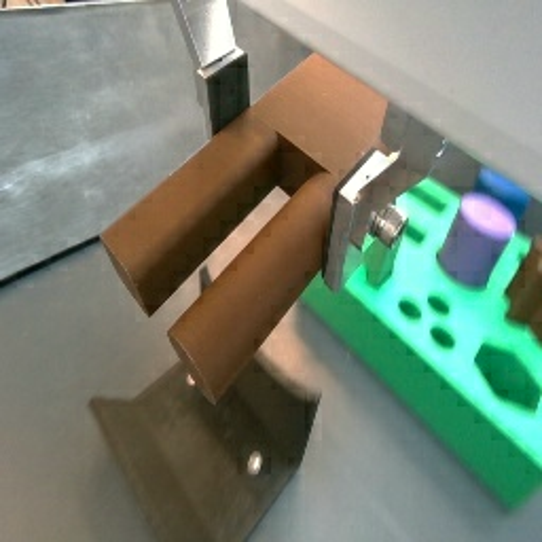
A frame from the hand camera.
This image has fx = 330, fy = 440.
which one is more distant the spot at pixel (183, 346) or the spot at pixel (310, 327)
The spot at pixel (310, 327), by depth.
What's the z-distance of the spot at pixel (394, 365) from the camera?
The depth is 294 mm.
The spot at pixel (284, 367) vs the spot at pixel (280, 316): is the first one farther from the camera? True or false?
true
